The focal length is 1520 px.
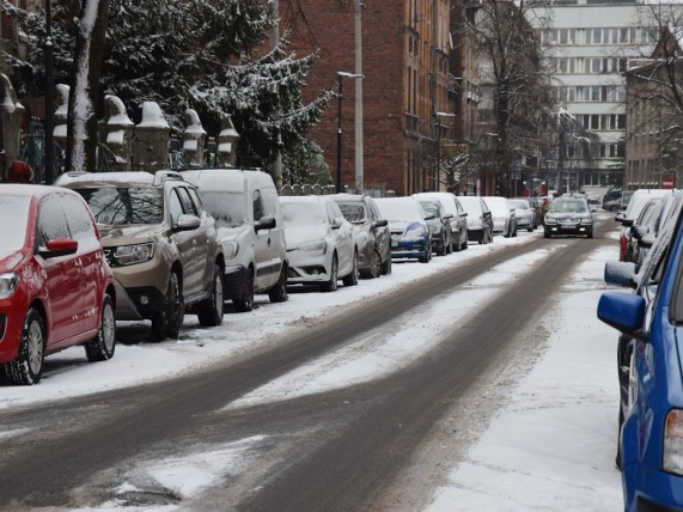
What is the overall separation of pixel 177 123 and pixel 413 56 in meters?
41.1

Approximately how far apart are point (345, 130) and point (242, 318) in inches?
2092

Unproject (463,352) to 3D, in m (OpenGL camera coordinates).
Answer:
(1.22, -0.96, -15.13)

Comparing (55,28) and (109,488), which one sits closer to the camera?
(109,488)

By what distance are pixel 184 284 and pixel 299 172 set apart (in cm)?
4160

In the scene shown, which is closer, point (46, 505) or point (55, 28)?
point (46, 505)

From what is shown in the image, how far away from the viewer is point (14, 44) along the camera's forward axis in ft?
117

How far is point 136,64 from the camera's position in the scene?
35.9 m

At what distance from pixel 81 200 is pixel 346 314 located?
6.81 meters

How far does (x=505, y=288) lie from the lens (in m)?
26.2

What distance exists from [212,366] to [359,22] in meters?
35.6

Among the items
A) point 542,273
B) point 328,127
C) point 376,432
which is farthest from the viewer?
point 328,127

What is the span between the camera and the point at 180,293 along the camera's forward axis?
16.5 metres

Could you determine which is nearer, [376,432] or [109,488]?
[109,488]

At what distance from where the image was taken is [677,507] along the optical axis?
501 centimetres

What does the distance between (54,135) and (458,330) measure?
11943 mm

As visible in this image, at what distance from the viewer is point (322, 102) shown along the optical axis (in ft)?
133

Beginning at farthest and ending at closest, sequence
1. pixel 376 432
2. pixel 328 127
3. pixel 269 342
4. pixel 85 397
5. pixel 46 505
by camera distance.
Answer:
1. pixel 328 127
2. pixel 269 342
3. pixel 85 397
4. pixel 376 432
5. pixel 46 505

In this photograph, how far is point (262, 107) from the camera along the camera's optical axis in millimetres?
38827

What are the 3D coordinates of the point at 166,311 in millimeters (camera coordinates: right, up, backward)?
(-1844, -587, -16044)

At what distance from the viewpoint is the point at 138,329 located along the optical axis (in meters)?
18.0

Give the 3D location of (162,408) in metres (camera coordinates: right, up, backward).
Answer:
(-1.29, -1.09, -10.91)

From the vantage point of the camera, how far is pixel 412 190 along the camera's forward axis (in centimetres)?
7710
